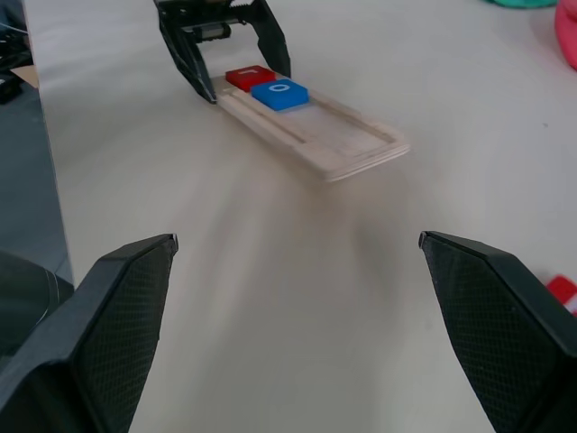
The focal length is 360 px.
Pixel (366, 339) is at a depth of 6.0 inches.
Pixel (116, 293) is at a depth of 2.6 inches.
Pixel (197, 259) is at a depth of 7.2 inches.
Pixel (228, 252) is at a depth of 7.3 inches.
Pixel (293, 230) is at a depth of 7.6 inches.
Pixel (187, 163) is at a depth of 9.2 inches.
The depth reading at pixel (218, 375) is 5.6 inches.
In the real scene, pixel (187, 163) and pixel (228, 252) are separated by 3.2 inches, point to point.
